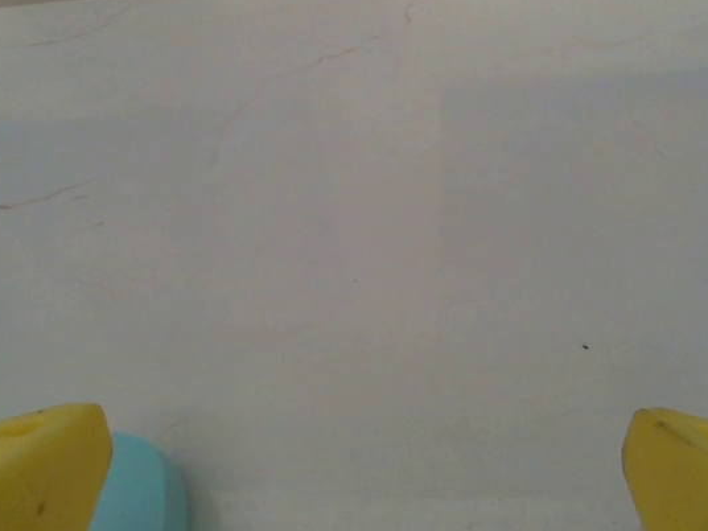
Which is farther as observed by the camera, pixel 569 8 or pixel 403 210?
pixel 569 8

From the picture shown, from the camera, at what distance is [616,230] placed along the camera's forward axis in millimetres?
202

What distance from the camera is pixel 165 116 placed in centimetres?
28.6

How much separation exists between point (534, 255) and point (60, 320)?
0.189 m

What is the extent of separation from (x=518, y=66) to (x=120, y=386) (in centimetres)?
24.6

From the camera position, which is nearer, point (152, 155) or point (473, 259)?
point (473, 259)

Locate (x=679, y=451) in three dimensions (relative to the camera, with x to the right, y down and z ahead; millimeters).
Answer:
(50, 28, 79)

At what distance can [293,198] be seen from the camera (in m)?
0.234

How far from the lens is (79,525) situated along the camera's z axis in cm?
8.8

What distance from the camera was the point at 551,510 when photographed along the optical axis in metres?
0.146

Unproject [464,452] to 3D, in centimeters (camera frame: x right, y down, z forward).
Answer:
(3.3, 5.7, 15.9)

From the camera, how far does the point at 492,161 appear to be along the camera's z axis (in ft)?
0.767

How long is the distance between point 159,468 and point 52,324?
98 mm

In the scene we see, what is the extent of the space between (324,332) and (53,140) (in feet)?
0.673

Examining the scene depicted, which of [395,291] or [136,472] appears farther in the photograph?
[395,291]

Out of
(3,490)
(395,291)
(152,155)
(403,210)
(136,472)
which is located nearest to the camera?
(3,490)

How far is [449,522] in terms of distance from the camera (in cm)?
14.8

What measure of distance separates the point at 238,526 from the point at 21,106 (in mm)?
287

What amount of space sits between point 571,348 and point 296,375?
0.094 metres

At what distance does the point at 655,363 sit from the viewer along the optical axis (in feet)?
0.552

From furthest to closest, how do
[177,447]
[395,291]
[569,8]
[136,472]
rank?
[569,8] > [395,291] > [177,447] > [136,472]

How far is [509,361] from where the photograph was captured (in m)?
0.175

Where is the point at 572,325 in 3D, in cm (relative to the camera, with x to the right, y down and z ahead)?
(7.6, 2.1, 18.0)
